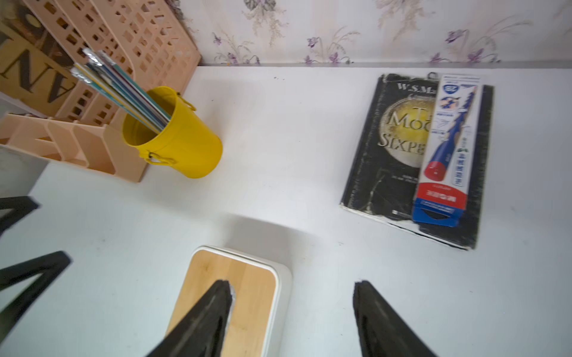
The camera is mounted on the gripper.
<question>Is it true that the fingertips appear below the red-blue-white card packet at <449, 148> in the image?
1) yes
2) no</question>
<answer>1) yes</answer>
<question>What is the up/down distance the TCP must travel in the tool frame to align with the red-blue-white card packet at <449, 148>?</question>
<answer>0.006 m up.</answer>
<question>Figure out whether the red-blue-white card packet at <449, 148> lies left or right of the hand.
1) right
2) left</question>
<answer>1) right</answer>
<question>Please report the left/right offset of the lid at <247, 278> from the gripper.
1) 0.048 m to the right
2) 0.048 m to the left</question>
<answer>2) 0.048 m to the left</answer>
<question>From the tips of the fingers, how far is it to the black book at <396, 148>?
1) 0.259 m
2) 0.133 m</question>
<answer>1) 0.259 m</answer>
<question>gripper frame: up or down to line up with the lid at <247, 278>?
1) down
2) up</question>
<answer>1) down</answer>
